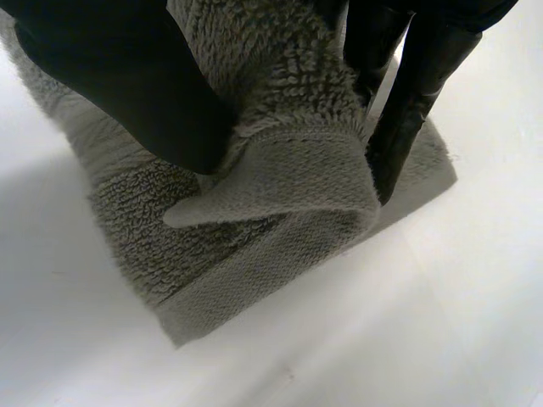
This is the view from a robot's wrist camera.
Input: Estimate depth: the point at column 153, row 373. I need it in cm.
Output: 14.7
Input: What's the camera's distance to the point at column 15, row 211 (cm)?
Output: 13.9
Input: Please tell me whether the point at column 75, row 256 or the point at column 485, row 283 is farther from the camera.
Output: point at column 485, row 283
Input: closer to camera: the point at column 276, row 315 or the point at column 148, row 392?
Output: point at column 148, row 392
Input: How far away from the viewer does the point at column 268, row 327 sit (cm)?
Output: 16.7
